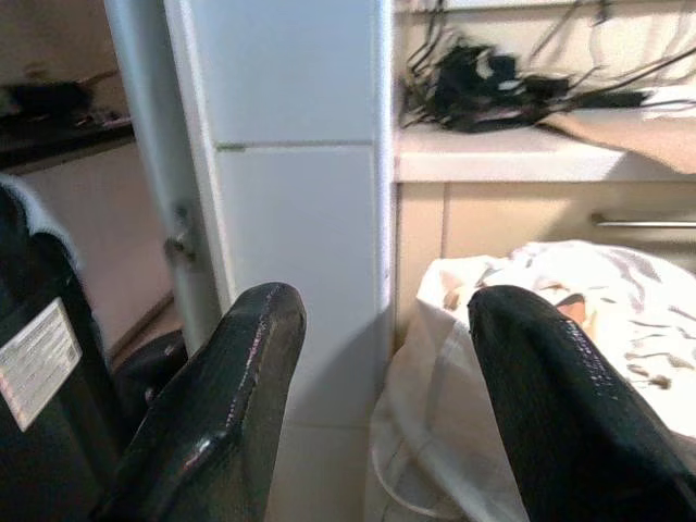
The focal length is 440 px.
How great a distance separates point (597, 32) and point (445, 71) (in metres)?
0.346

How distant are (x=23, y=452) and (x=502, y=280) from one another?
1.258 ft

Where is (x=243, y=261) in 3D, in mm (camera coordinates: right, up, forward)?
(-91, 1, 377)

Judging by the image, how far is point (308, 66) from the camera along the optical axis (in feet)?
1.013

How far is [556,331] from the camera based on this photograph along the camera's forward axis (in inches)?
2.88

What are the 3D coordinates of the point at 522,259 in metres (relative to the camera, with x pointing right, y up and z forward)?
(0.179, 0.004, 0.456)

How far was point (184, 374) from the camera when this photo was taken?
0.066m

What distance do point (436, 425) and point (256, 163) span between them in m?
0.235

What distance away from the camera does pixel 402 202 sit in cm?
58.9

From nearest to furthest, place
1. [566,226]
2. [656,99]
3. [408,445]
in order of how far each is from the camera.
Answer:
1. [408,445]
2. [566,226]
3. [656,99]

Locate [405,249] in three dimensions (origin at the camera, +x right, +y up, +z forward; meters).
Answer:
(0.077, 0.019, 0.620)

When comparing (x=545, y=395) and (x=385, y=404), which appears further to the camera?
(x=385, y=404)

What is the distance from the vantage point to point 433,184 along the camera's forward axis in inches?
22.66

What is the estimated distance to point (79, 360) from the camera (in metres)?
0.288

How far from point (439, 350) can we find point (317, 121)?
0.191 m

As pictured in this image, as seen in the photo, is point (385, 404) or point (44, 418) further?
point (385, 404)

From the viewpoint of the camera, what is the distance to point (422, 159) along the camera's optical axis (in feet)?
1.826

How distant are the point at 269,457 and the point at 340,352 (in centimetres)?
35.4

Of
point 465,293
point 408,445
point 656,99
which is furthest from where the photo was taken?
point 656,99

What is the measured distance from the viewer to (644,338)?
419 millimetres

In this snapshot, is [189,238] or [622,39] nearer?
[189,238]

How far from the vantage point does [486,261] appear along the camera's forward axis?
446 millimetres
